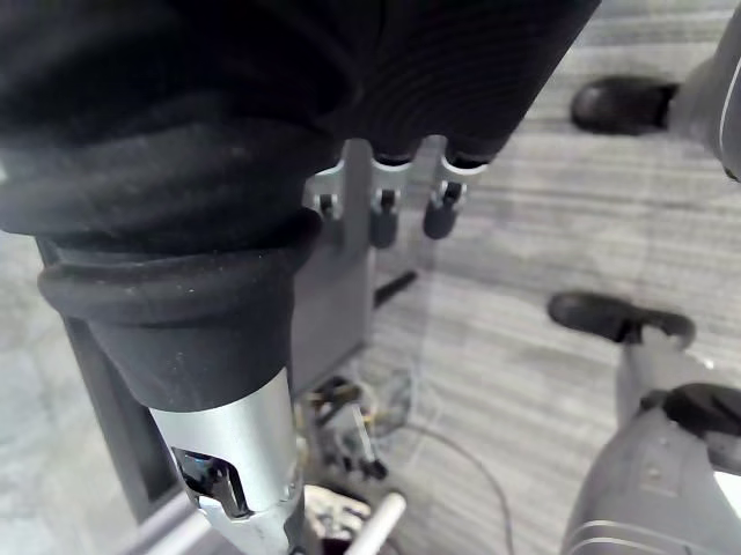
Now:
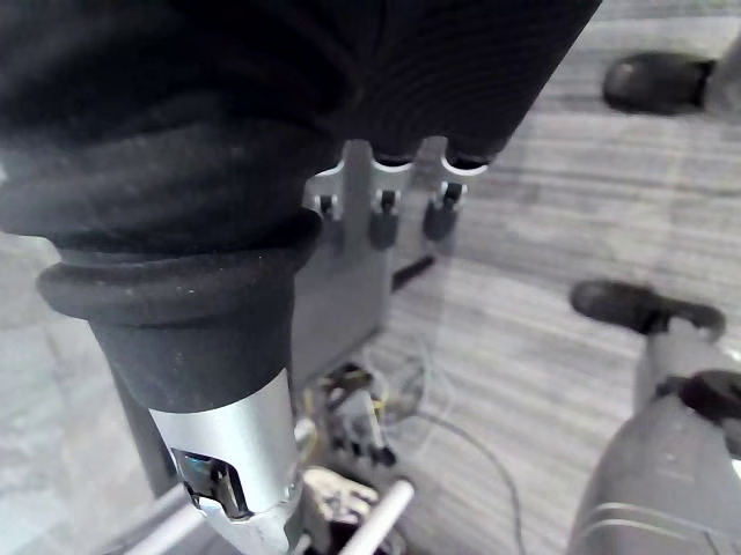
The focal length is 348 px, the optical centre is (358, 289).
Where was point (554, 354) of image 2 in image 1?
[535, 364]
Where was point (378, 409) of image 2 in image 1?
[367, 422]
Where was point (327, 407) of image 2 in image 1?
[316, 422]
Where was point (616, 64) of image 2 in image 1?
[583, 88]
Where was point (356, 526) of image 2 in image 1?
[348, 542]
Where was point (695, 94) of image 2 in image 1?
[658, 116]
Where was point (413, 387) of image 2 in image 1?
[401, 400]
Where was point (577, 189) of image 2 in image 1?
[550, 205]
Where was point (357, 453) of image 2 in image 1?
[348, 468]
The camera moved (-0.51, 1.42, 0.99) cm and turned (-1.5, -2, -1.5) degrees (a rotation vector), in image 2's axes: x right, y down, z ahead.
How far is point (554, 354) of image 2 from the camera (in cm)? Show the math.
In image 1: (535, 364)
Lens distortion: small
Corrected for the turn = (535, 364) rotated by (1.5, 2, 1.5) degrees = (548, 361)
Shift in y = 361 - 354 = 7 px, too small to triangulate
Estimated depth ~ 63.9 cm
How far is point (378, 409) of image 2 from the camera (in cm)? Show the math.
In image 1: (367, 422)
Lens distortion: small
Corrected for the turn = (367, 422) rotated by (1.5, 2, 1.5) degrees = (376, 412)
Shift in y = 412 - 409 = 3 px, too small to triangulate
Estimated depth ~ 96.7 cm
